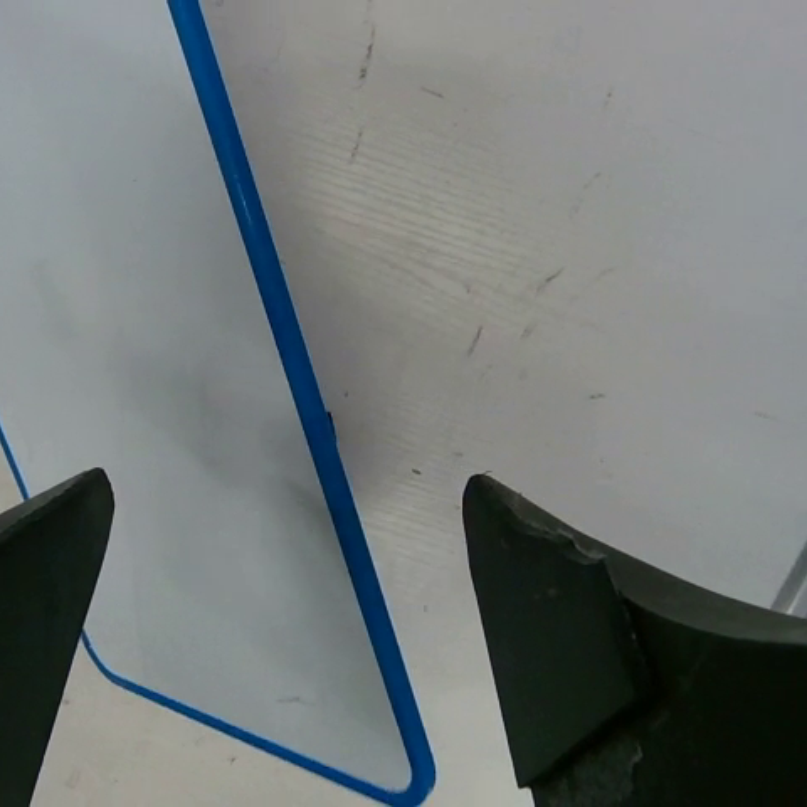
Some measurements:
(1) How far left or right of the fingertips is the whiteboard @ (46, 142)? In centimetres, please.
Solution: Left 7.8 cm.
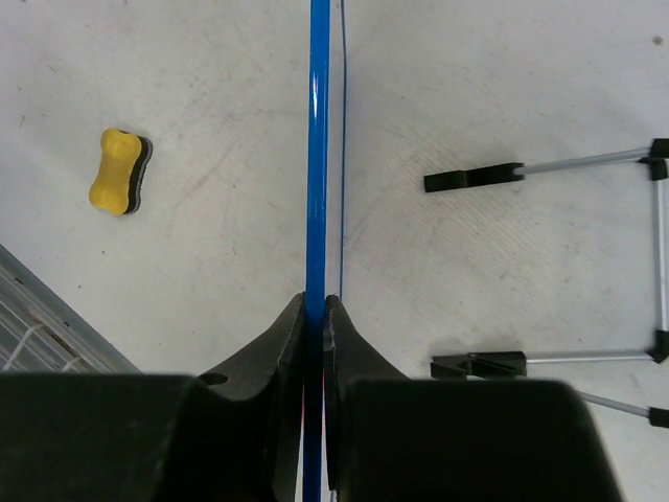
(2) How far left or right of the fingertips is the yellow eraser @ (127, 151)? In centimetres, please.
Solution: Left 17.5 cm.
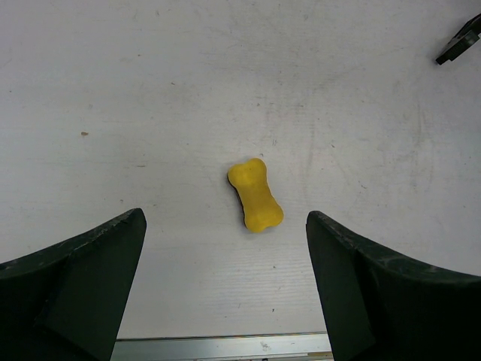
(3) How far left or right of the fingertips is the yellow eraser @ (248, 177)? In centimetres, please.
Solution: Right 1.8 cm.
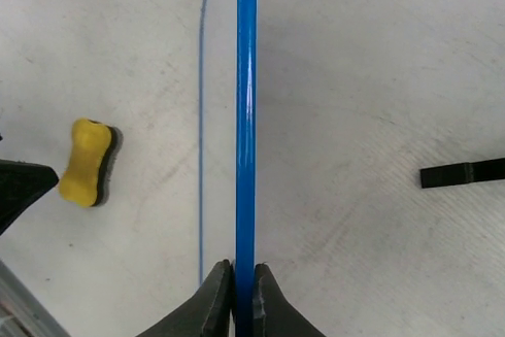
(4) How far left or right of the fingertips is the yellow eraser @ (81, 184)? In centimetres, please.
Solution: Left 14.6 cm.
